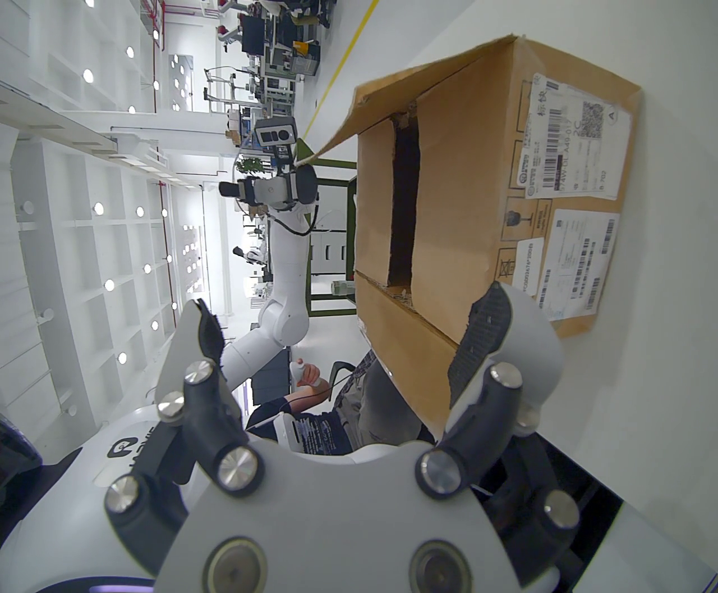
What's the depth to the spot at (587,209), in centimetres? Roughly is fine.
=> 22 cm
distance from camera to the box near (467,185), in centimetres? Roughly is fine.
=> 22 cm
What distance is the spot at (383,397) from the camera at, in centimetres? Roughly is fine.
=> 83 cm
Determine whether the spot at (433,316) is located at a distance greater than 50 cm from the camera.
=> No
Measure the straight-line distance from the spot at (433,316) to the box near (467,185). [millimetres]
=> 135 mm
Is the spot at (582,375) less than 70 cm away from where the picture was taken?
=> Yes
